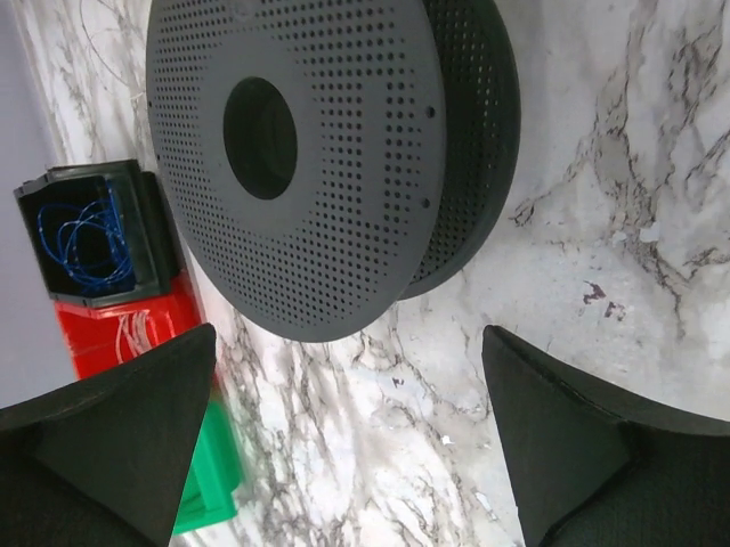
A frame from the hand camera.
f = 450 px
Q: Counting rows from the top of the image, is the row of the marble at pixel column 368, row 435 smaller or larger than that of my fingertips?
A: larger
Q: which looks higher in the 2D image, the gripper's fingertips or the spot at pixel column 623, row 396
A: the gripper's fingertips
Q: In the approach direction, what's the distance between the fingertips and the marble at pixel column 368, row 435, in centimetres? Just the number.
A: 3.9
